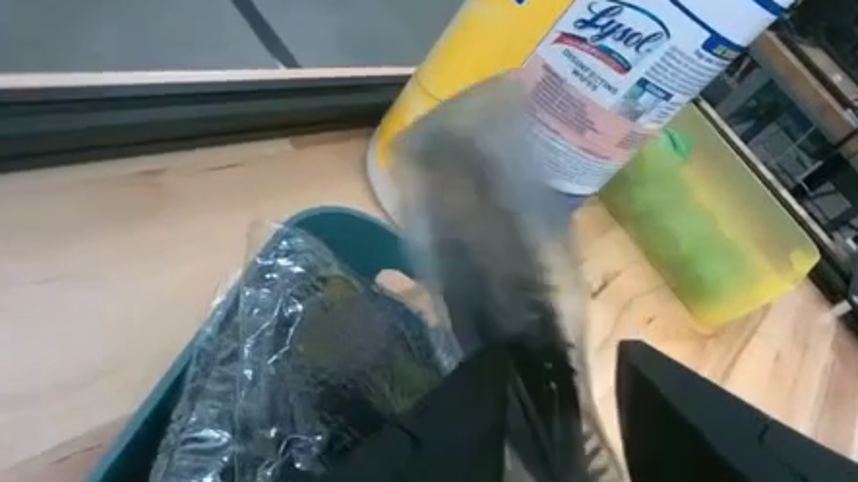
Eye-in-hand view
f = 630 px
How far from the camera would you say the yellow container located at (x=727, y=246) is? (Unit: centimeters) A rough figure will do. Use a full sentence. In camera coordinates, the yellow container located at (x=727, y=246) has a depth of 43 cm.
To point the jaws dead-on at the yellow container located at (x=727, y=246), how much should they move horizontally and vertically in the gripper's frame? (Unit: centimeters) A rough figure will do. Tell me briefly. You'd move 14 cm right and 9 cm down.
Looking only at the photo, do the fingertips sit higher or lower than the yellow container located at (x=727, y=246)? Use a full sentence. The fingertips are lower in the photo.
